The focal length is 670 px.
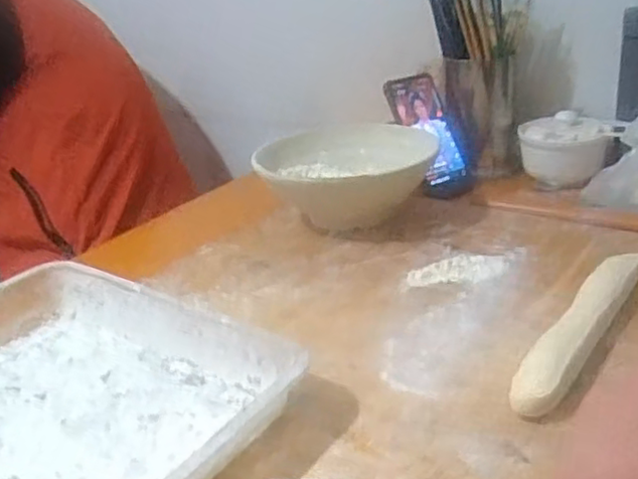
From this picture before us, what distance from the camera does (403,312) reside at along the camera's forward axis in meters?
0.601

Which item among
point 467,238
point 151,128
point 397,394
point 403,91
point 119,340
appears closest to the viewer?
point 397,394

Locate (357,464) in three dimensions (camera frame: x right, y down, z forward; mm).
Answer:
(25, 143, 426)

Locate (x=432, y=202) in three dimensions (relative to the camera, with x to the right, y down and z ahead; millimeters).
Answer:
(143, -47, 848)

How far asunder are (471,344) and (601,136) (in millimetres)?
460

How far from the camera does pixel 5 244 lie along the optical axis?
1237 millimetres

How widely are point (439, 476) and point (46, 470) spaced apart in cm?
26.0

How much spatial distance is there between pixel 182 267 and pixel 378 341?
272 mm

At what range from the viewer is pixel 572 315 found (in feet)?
1.689

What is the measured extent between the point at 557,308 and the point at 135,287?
0.368m

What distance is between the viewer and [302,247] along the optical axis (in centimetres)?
75.0

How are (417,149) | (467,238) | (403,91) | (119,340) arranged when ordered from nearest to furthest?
(119,340), (467,238), (417,149), (403,91)

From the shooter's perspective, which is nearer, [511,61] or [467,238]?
[467,238]

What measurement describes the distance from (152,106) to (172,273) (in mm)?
543

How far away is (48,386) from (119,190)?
705 mm

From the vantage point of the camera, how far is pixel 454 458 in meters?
0.429

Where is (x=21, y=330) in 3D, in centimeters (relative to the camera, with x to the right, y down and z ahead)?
(-27.1, 8.3, 60.9)

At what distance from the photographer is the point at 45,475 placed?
44.5 cm

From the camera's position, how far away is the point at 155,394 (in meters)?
0.510

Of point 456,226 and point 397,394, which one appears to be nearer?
point 397,394

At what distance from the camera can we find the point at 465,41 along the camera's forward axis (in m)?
0.912

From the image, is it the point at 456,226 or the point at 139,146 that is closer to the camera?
the point at 456,226

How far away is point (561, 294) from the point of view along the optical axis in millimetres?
609
